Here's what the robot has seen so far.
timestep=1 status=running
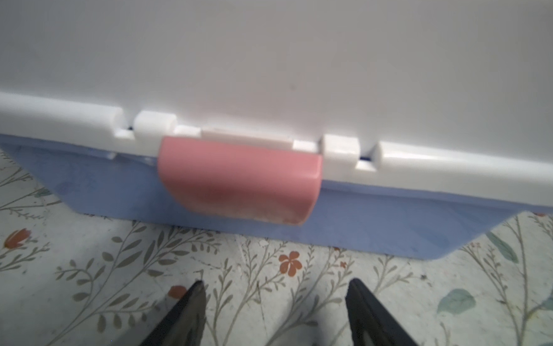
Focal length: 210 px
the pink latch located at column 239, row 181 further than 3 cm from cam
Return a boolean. True
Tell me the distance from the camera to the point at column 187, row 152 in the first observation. 6.1 cm
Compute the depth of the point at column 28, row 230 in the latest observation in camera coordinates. 12.8 cm
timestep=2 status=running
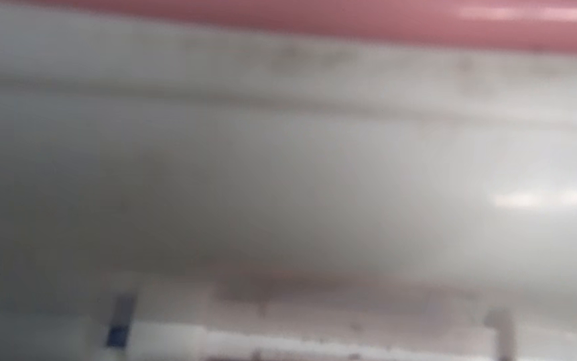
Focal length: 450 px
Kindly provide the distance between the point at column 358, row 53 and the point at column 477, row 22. 1.3 cm
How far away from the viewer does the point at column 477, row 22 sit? 4.7 cm
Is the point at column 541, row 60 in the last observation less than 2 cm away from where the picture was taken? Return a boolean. False
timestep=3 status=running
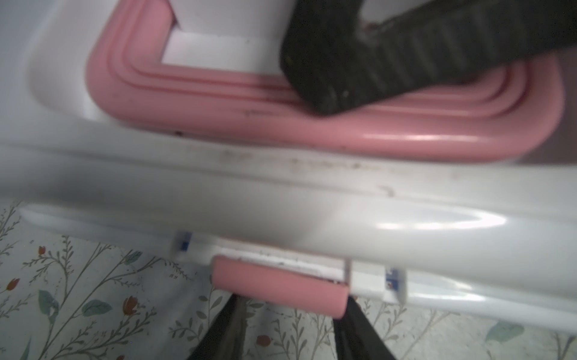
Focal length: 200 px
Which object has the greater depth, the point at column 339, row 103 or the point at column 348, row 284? The point at column 348, row 284
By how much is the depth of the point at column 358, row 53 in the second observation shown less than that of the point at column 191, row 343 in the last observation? 9.0 cm
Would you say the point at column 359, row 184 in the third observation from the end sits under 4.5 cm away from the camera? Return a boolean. False
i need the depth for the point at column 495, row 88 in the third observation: 4.7 cm
